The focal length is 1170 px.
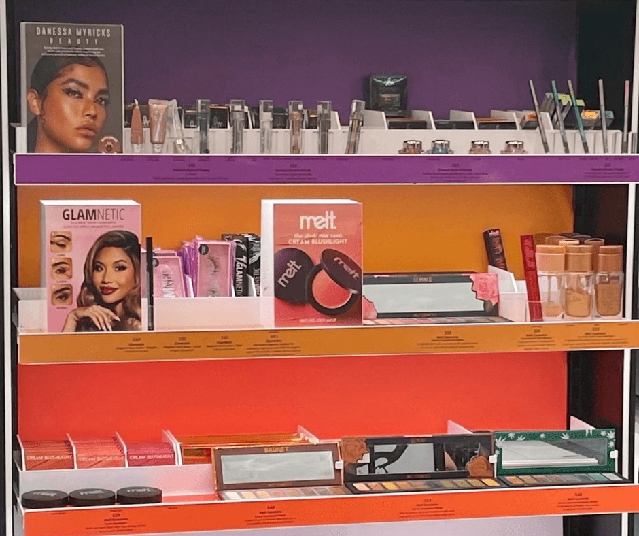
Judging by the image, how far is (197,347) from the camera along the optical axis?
308 centimetres

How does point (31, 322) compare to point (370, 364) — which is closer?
point (31, 322)

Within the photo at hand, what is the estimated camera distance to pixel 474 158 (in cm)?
317

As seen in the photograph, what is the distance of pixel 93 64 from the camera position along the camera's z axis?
119 inches

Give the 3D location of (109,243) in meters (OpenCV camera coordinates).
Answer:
(-0.53, -0.06, 2.97)

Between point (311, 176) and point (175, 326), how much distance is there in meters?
0.54

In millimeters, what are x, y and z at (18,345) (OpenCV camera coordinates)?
(-779, 200, 3021)

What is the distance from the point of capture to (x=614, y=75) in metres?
3.46

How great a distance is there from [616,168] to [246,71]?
1103 mm

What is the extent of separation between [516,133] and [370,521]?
1179mm

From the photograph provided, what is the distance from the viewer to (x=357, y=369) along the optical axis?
144 inches

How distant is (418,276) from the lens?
3.30m

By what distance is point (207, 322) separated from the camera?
316 centimetres

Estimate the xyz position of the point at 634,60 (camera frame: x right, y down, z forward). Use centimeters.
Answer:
(91, -60, 337)

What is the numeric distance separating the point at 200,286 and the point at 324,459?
60 centimetres

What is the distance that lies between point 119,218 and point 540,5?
1.50m

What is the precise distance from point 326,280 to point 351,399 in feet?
2.10

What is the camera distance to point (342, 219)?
123 inches

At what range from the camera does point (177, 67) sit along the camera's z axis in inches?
134
